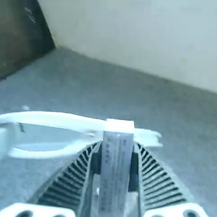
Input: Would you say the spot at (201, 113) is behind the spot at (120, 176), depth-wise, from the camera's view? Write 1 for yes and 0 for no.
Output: 1
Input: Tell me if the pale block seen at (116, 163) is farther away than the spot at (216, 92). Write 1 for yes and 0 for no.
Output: 0
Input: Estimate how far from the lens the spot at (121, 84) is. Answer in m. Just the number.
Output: 0.567
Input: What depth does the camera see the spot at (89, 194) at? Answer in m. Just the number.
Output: 0.097
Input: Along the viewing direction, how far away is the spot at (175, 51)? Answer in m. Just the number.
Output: 0.490
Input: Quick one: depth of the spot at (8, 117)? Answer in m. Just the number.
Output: 0.186
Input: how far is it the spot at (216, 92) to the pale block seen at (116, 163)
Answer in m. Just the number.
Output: 0.450
